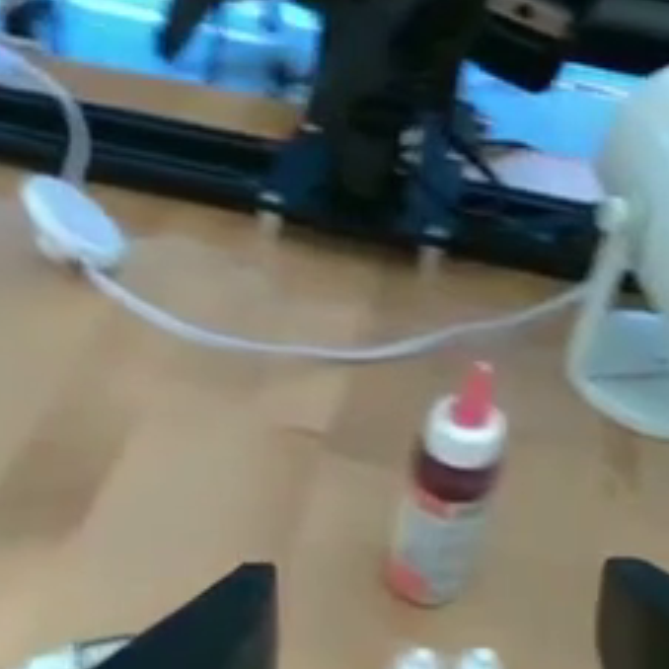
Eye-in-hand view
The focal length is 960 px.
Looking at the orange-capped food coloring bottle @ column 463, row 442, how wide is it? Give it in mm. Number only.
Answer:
31
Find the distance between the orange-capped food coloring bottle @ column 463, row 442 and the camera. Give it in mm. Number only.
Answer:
364
